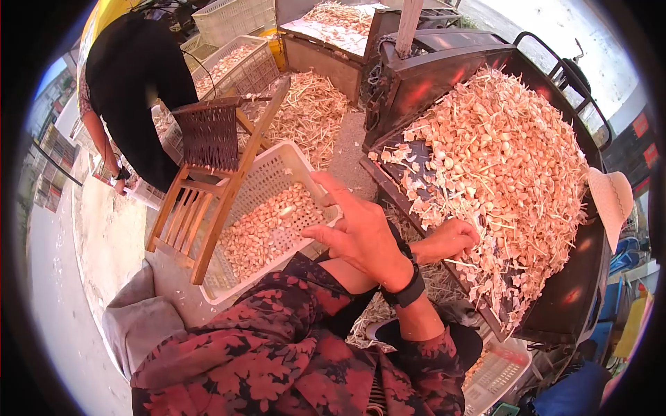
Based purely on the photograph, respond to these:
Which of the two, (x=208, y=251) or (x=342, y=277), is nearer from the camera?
(x=342, y=277)

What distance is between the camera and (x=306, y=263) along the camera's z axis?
323mm

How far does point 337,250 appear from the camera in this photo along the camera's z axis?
0.24 meters

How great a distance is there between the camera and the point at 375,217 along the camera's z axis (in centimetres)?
22.8

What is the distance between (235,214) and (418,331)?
2.452ft

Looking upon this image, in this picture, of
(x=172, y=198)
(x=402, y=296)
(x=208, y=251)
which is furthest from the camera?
(x=172, y=198)

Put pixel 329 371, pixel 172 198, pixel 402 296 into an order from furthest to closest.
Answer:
pixel 172 198
pixel 402 296
pixel 329 371

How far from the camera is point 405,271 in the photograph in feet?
0.77

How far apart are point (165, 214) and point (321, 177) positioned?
626mm

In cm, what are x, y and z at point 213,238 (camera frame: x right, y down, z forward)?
(-34.8, 7.1, 50.1)

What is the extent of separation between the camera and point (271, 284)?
25.9 cm

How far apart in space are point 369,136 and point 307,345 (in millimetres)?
406

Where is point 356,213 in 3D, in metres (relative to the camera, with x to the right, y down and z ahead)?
(0.015, 0.002, 0.226)

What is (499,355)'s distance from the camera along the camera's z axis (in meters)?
0.58

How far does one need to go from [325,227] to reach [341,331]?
0.26 meters

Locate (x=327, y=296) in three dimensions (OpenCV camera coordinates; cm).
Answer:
(-2.3, 12.6, 30.4)

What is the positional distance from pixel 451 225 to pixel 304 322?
11.19 inches

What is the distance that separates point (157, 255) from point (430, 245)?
986mm

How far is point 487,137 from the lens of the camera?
1.362 feet

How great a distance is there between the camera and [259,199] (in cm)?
79.3

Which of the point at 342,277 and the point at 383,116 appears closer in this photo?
the point at 342,277

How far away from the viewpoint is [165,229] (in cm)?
51.3

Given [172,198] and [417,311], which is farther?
[172,198]
